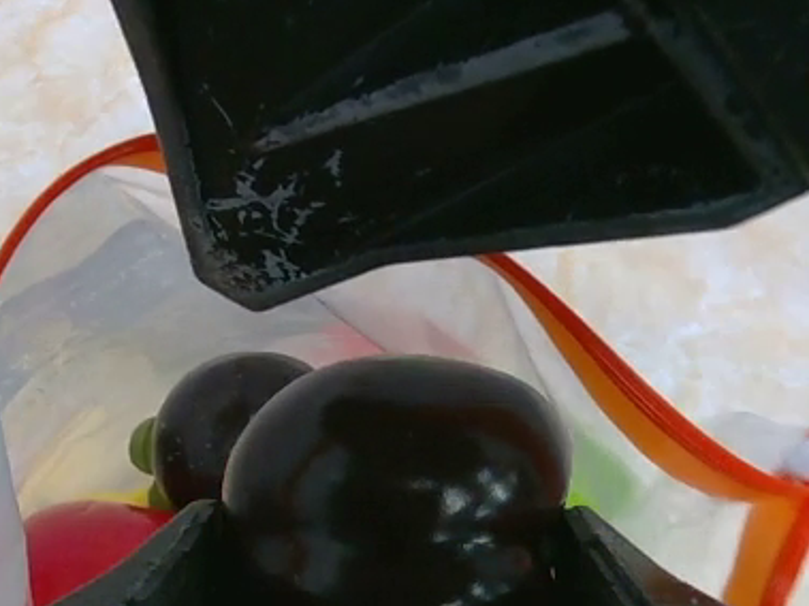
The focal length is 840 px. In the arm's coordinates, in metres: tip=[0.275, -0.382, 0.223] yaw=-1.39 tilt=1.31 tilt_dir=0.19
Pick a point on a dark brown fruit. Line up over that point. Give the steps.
Dark brown fruit: pixel (389, 602)
Where the gripper would land: (394, 528)
Gap right in the picture ≈ 0.000 m
Gap up in the picture ≈ -0.020 m
Picture right, in the arm's axes = (cos(yaw), sin(yaw)) = (cos(-1.39), sin(-1.39)) = (0.180, -0.984)
Picture up, in the arm's axes = (-sin(yaw), cos(yaw)) = (0.984, 0.180)
Move = gap right × picture right + gap up × picture up = 0.000 × (0.180, -0.984) + (-0.020) × (0.984, 0.180) = (-0.020, -0.004) m
New position = tip + move = (0.275, -0.382) + (-0.020, -0.004) = (0.255, -0.386) m
Distance to move = √((-0.020)² + (-0.004)²) = 0.02040 m
Lined up to begin with (within 0.02 m)? 0.02040 ≥ 0.02, so no
